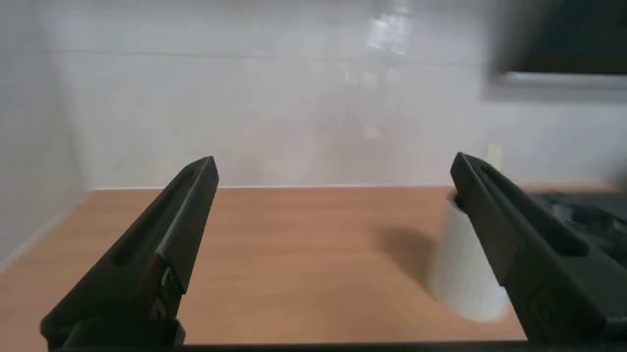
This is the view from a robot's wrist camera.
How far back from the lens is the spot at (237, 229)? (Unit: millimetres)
roughly 784 millimetres

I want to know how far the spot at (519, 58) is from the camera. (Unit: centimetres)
roughly 82.9 centimetres

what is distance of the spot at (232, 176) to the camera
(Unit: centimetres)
roughly 99.2 centimetres

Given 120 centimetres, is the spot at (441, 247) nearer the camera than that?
yes

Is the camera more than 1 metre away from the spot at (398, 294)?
no

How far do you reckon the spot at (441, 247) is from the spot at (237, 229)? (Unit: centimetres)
roughly 47.0 centimetres

